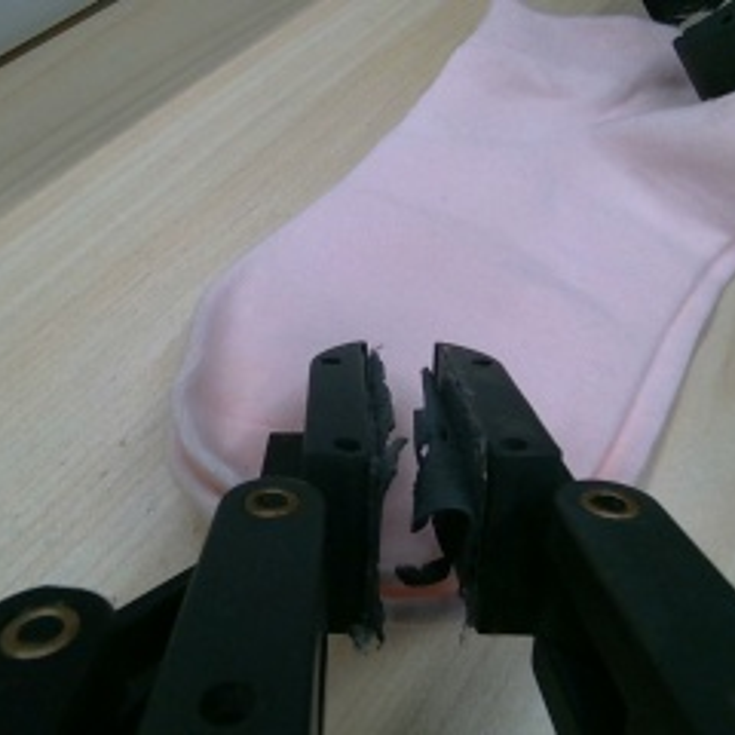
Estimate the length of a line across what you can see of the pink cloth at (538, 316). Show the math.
Real size ≈ 9.0 cm
Opposite edges: (337, 187), (673, 402)
Size in the image = √((673 − 337)² + (402 − 187)²) = 399 px
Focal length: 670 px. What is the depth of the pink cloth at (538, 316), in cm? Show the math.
Distance from the camera = focal length × real size ÷ size in the image = 670 × 9.0 ÷ 399 = 15.1 cm
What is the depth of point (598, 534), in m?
0.066
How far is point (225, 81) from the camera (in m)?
0.182
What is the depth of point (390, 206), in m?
0.157
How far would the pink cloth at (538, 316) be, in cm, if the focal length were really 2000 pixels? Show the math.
Distance from the camera = focal length × real size ÷ size in the image = 2000 × 9.0 ÷ 399 = 45.1 cm
